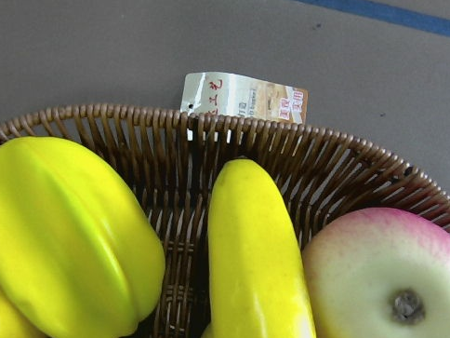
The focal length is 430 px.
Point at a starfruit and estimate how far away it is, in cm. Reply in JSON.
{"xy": [71, 246], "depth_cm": 17.8}
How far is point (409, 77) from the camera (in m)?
0.253
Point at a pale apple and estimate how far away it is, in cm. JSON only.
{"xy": [397, 290], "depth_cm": 16.6}
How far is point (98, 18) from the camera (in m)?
0.255
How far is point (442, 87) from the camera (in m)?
0.253
